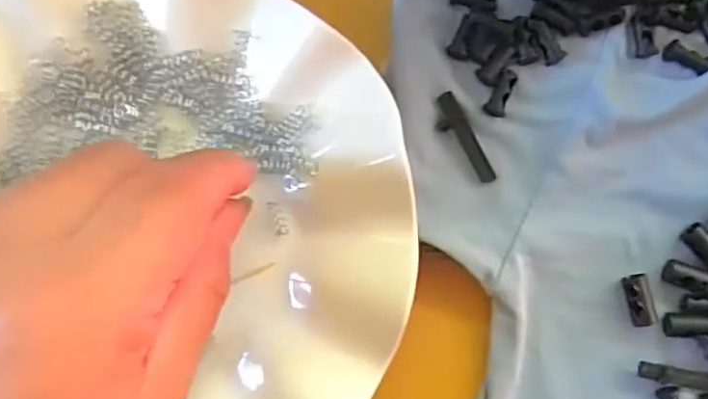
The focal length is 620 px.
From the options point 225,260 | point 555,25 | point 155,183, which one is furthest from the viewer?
point 555,25

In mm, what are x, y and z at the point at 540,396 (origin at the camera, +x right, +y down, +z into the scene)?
(68, 71, 215)

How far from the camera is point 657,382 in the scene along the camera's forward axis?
209 mm

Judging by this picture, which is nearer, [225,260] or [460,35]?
[225,260]

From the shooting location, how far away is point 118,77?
0.718 ft

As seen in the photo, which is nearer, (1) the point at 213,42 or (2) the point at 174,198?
(2) the point at 174,198

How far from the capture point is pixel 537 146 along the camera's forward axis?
21.5 centimetres

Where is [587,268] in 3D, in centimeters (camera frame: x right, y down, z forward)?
(8.5, 2.5, 21.4)

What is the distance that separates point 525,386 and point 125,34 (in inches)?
7.18

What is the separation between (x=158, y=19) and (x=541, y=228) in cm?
14.9

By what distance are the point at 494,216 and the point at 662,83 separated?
7.9 cm

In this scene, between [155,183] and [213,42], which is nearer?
[155,183]

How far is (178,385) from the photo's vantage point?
17.4 cm

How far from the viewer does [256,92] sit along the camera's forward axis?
216mm

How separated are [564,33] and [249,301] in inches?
5.81

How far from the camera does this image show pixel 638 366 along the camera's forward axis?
0.692 feet

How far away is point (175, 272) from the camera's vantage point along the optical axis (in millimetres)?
164

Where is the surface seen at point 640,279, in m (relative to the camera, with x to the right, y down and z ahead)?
(0.103, 0.029, 0.210)

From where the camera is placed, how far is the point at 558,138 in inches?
8.39

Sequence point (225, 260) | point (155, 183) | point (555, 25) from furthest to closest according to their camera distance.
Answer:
point (555, 25)
point (225, 260)
point (155, 183)

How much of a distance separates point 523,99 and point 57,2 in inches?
6.18

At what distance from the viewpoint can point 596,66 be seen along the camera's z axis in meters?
0.21

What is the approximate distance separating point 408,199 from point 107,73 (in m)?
0.11
